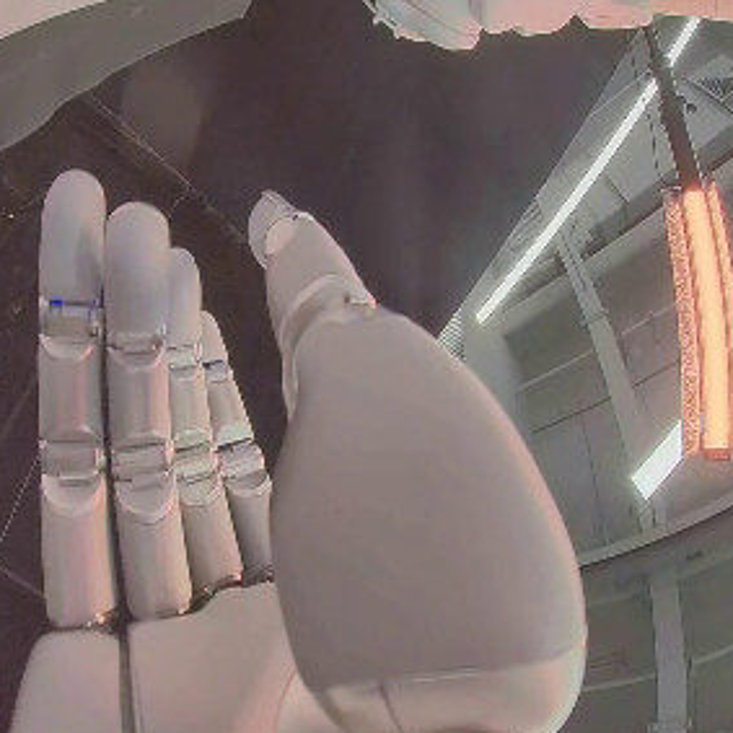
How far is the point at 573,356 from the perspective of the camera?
8.475 feet

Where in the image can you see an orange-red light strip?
(695,325)

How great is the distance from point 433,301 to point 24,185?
1.390 metres

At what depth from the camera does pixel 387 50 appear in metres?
0.902

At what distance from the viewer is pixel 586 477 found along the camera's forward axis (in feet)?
7.264

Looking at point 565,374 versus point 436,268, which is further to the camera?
point 565,374

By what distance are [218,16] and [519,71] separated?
3.441ft

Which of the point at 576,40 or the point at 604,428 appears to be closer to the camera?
the point at 576,40

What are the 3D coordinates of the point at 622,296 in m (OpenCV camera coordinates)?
(2.089, -0.445, 2.450)

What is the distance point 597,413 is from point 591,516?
2.143 ft

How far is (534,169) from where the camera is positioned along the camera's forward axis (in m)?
1.256

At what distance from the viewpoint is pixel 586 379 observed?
2.484 meters

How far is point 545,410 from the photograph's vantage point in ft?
8.560

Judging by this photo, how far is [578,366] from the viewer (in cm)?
255.4

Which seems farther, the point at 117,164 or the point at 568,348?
the point at 568,348

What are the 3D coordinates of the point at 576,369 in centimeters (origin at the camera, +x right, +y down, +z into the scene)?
(167.4, 1.3, 256.1)

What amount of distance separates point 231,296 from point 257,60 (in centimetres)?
53.8

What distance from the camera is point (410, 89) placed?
0.983 metres
